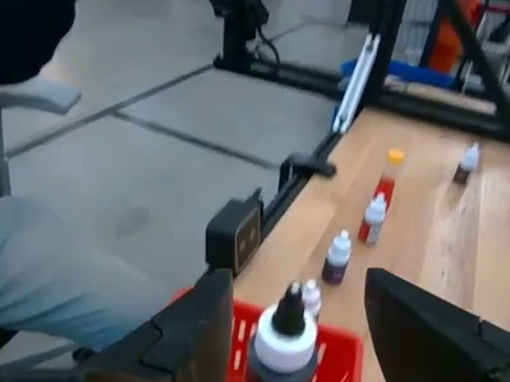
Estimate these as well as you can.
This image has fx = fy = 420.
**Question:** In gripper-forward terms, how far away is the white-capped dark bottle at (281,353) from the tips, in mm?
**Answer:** 52 mm

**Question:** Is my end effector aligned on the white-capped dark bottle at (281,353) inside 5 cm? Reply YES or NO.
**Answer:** NO

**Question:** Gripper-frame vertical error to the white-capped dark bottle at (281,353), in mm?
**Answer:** down: 65 mm

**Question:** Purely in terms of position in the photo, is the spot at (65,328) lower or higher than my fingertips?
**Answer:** lower

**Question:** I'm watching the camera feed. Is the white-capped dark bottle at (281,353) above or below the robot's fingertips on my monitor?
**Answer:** below

